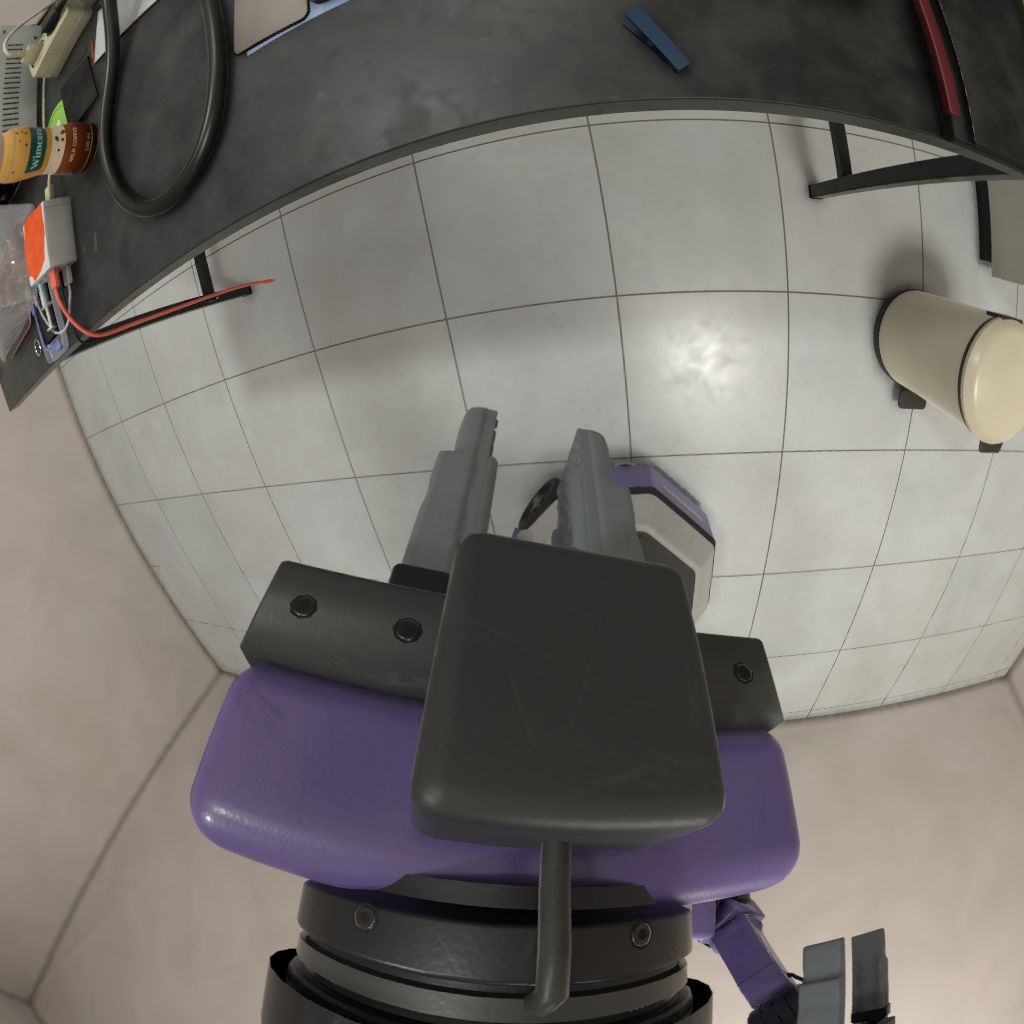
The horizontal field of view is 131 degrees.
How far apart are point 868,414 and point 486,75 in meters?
1.146

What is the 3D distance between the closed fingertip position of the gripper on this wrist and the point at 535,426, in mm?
954

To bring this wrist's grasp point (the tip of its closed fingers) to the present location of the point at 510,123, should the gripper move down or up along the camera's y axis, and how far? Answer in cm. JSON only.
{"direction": "up", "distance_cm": 20.9}

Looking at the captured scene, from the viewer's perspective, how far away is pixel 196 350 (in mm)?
1149

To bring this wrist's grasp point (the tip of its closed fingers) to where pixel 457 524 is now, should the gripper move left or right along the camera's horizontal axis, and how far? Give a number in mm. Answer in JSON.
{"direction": "left", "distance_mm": 19}

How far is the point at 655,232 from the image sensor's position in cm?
78.6

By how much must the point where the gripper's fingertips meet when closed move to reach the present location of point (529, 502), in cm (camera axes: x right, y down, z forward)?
(4.0, -0.4, 102.4)

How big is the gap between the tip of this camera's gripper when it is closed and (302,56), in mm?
322

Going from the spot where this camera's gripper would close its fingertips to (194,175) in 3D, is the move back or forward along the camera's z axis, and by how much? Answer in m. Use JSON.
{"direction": "forward", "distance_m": 0.054}

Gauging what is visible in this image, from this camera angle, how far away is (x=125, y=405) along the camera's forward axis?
1343 millimetres

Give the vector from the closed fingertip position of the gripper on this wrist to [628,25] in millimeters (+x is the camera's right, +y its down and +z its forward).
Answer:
(58, -248, -21)

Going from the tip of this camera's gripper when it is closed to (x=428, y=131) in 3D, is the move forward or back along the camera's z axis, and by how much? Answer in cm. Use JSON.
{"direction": "forward", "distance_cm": 3.9}

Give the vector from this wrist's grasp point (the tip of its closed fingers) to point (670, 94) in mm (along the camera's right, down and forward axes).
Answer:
(81, -209, 3)

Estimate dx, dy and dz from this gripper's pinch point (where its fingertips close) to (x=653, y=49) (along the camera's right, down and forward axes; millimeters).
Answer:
(72, -233, -14)

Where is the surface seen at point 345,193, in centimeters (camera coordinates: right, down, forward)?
(-40.1, -76.8, 84.1)

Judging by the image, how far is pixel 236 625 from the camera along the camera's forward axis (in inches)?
77.18

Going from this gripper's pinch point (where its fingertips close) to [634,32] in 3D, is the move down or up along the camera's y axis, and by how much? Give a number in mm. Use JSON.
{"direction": "up", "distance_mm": 244}

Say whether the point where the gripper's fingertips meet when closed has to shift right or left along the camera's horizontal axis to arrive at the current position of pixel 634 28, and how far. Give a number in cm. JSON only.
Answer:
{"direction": "right", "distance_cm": 6.2}
